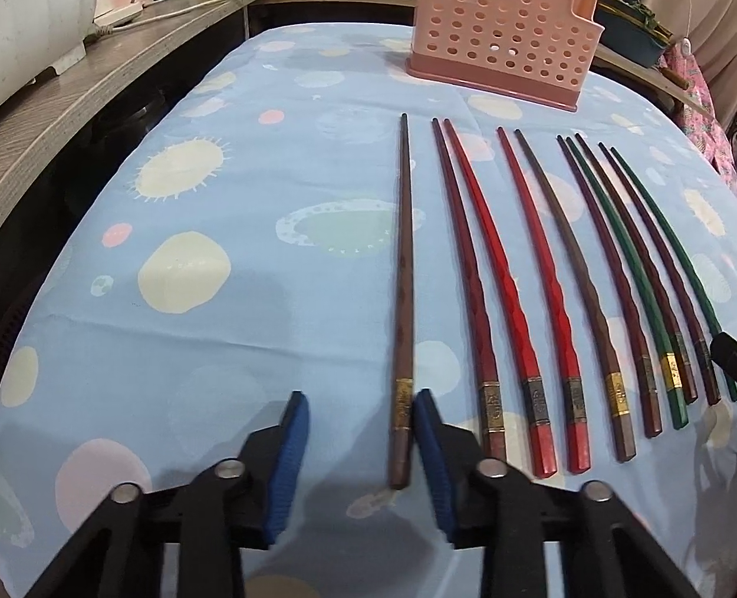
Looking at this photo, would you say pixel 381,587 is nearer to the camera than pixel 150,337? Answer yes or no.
yes

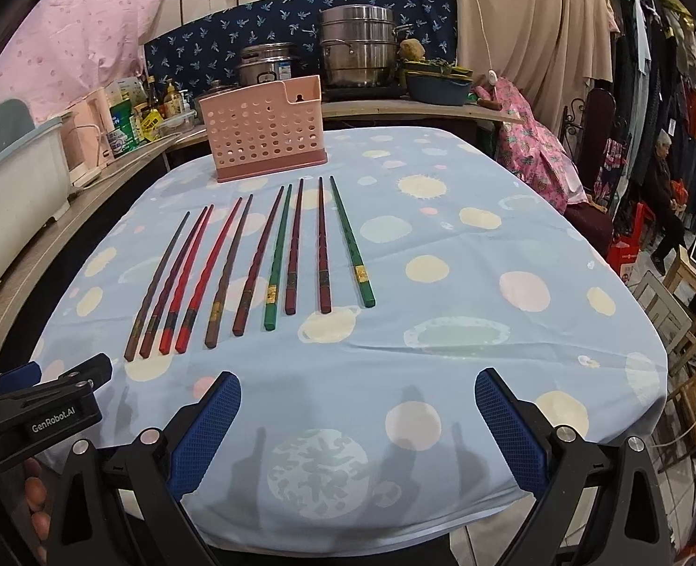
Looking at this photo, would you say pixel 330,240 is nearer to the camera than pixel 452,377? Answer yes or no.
no

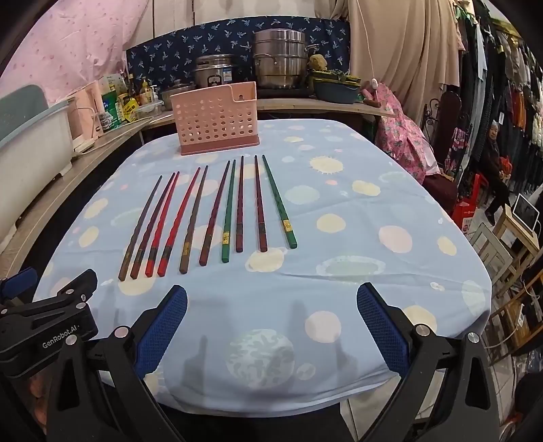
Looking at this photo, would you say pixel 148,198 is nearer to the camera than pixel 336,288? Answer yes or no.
no

